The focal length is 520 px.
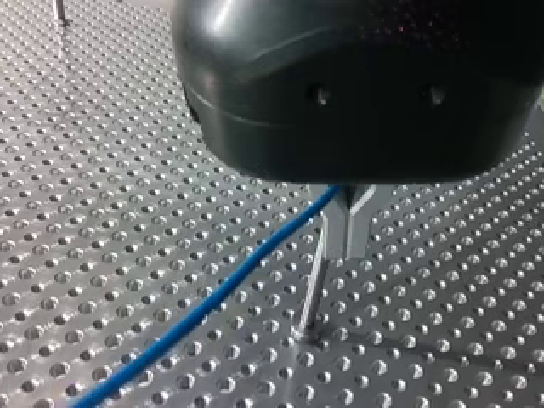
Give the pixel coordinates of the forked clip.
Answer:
[349,223]

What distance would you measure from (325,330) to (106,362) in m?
0.117

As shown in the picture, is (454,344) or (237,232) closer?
(454,344)

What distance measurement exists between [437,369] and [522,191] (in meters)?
0.229

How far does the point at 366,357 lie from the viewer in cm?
28.0

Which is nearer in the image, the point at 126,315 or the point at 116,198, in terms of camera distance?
the point at 126,315

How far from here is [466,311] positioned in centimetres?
31.6

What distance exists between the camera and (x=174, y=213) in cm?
36.4

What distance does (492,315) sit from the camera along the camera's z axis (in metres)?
0.316

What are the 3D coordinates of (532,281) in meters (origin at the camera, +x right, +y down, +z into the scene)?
(0.181, 0.054, 0.347)

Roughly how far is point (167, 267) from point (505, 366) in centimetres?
20.7

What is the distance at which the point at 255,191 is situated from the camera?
0.393m

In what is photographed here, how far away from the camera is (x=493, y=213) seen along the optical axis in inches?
16.01

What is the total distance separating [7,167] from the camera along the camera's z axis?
38.2 centimetres

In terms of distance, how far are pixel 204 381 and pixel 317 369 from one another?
0.059 meters

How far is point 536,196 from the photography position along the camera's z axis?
43.5 cm

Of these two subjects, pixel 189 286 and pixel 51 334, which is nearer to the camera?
pixel 51 334

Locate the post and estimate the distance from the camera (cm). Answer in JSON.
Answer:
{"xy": [311, 288], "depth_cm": 26.7}

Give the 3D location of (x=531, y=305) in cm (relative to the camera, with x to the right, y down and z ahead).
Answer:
(16.9, 6.6, 32.6)
